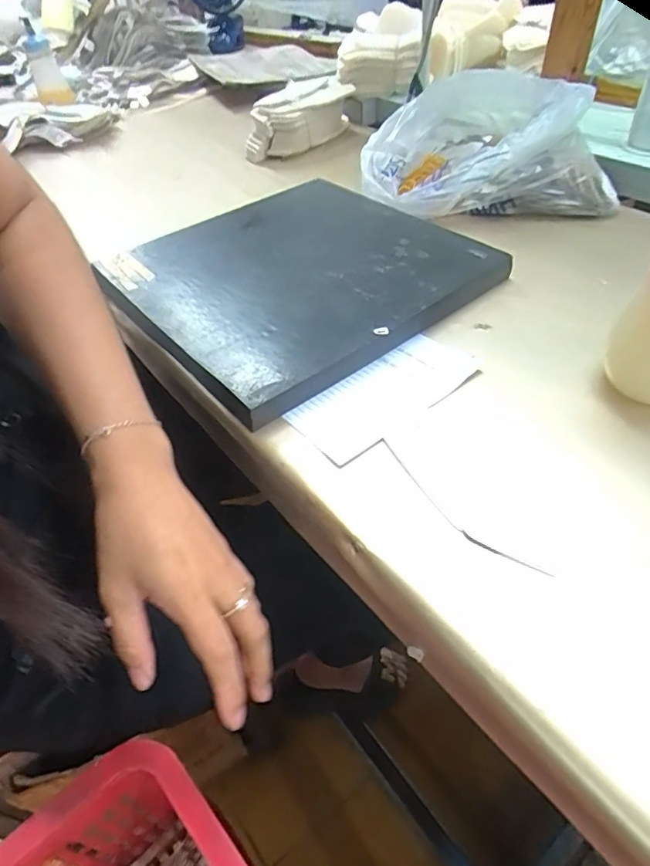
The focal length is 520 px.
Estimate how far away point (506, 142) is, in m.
0.582
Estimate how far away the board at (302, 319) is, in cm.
52.6
